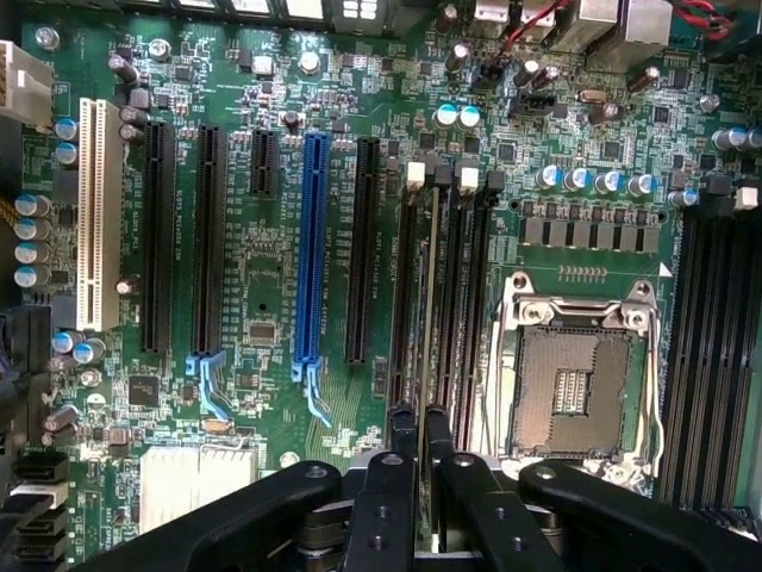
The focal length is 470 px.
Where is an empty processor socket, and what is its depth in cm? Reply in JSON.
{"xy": [578, 380], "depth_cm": 20.5}
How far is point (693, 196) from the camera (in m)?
0.195
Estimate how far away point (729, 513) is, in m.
0.211
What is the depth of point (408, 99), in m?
0.192
